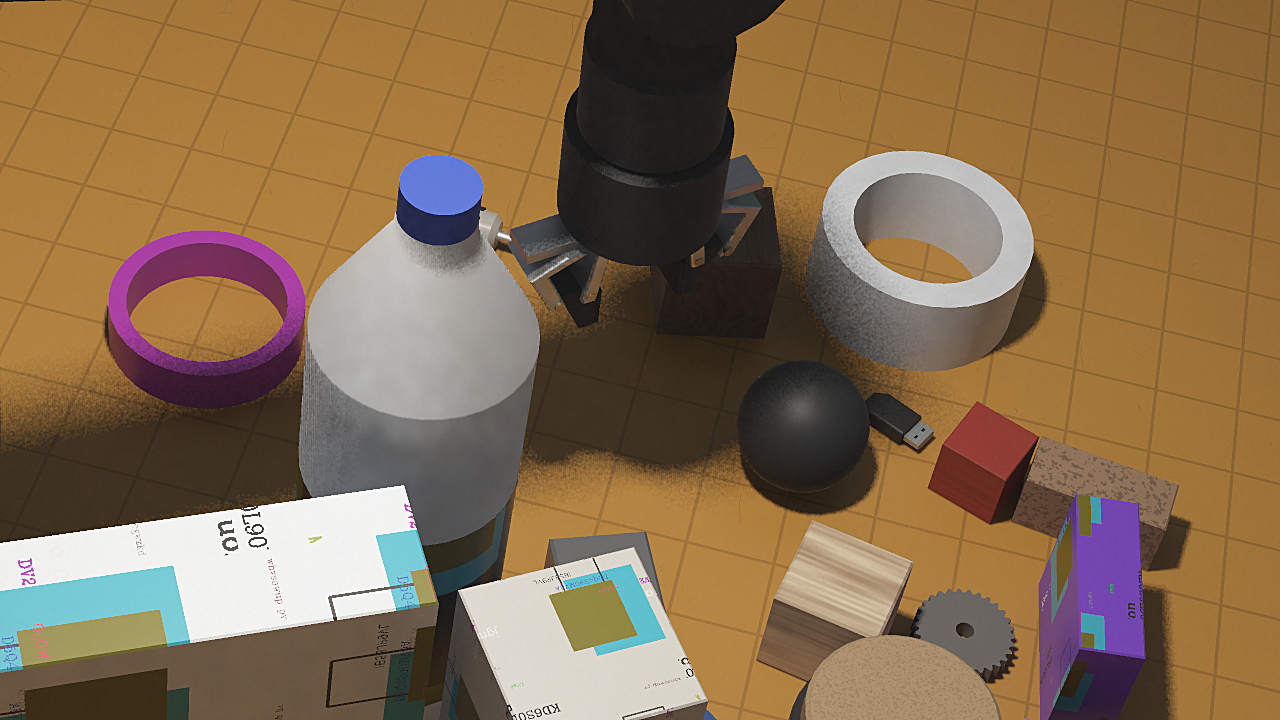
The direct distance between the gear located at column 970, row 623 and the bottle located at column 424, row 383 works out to 0.36 m.
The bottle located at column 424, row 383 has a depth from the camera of 1.01 m.
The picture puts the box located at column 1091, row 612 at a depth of 1.21 m.
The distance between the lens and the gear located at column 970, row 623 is 1.27 m.
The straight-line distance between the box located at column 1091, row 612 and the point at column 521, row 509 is 0.27 m.
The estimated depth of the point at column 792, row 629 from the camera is 1.23 m.
